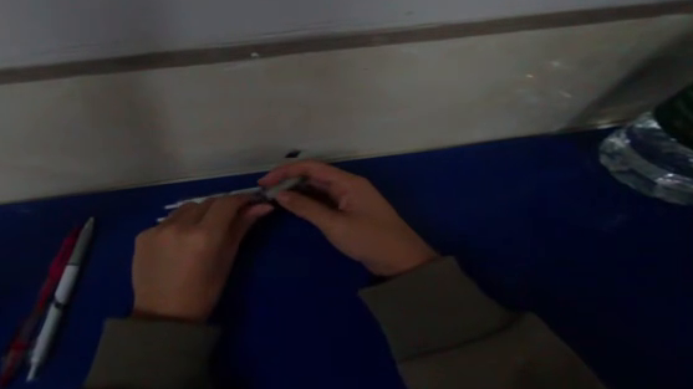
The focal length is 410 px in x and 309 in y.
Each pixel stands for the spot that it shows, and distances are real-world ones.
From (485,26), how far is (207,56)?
7.94 inches

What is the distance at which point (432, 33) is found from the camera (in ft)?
0.94

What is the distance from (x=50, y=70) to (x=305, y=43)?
17.1 cm

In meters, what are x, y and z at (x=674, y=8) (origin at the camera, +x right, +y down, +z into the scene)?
(0.242, -0.188, 0.345)

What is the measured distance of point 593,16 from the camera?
32.5 cm

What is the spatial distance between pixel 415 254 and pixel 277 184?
0.390 ft

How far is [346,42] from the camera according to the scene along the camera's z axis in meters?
0.27

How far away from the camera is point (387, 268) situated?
332 millimetres

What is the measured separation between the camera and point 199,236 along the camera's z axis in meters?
0.27

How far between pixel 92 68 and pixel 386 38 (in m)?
0.20

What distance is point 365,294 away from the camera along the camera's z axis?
13.42 inches

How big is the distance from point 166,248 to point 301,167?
0.432 ft

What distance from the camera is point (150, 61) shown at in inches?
8.86

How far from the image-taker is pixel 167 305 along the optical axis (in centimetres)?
28.0

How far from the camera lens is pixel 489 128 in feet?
1.49

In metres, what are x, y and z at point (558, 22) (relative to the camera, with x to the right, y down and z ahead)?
(0.154, -0.168, 0.318)

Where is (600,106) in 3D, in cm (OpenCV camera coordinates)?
(24.7, -12.2, 47.3)
